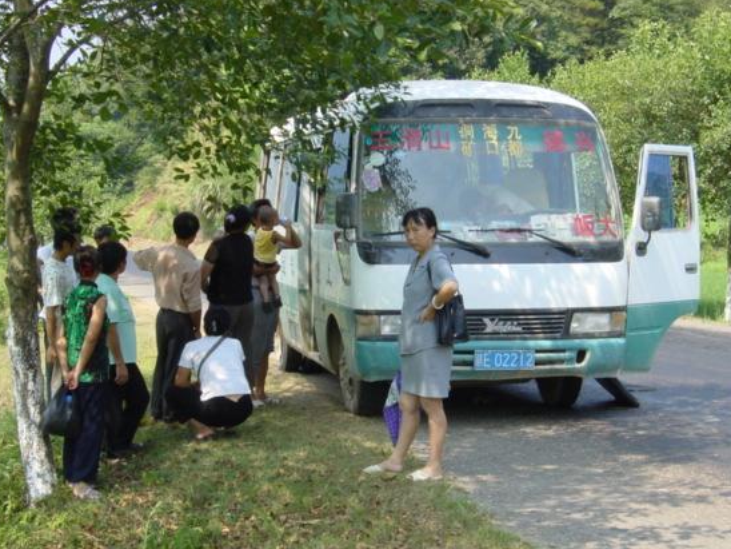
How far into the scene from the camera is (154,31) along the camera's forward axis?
23.4 ft

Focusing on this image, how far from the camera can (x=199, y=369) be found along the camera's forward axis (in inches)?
339

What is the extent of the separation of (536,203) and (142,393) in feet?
11.5

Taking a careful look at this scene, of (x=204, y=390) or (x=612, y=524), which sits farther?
(x=204, y=390)

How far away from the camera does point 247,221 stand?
9.43m

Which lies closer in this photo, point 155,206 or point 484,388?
point 484,388

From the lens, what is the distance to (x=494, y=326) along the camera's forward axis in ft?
30.7

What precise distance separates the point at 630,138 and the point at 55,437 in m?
17.0

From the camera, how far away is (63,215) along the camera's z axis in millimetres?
8142

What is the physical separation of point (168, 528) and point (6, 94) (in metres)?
2.92

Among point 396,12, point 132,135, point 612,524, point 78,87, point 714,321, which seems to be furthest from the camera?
point 714,321

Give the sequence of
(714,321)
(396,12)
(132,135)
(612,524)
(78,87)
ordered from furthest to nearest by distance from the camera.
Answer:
(714,321)
(132,135)
(78,87)
(612,524)
(396,12)

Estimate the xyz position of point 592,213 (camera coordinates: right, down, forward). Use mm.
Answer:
(1863, -503, 9725)

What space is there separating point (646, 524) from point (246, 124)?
3.72 m

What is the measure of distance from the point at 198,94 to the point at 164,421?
3151 mm

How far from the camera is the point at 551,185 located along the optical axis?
31.9ft

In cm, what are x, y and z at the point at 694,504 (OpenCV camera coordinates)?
(198, 138, 716)

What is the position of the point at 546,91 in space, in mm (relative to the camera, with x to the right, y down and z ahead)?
(1573, -1590, 10334)

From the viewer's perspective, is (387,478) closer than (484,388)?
Yes

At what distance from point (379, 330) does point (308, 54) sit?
286cm

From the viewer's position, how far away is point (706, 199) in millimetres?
22828

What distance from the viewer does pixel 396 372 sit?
30.5 feet

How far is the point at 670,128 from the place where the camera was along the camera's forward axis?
23.1 metres
